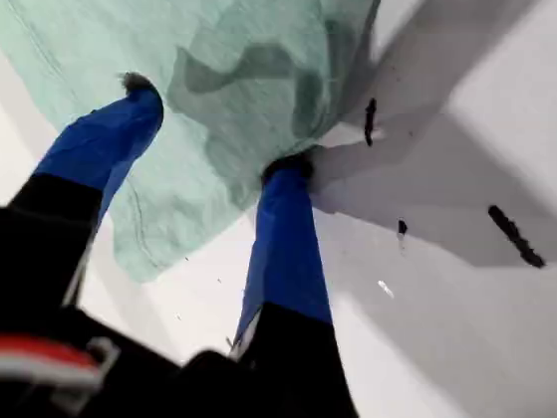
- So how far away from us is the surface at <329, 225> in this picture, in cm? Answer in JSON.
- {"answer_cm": 17.0}
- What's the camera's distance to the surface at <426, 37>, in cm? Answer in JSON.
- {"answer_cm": 12.6}
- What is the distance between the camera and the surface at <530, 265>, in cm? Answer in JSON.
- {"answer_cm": 13.0}
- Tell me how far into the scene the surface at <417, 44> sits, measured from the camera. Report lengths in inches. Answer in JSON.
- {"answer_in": 5.1}
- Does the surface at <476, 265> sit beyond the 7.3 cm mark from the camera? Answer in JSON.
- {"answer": true}
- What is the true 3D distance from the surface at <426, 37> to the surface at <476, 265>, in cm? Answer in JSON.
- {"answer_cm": 6.4}
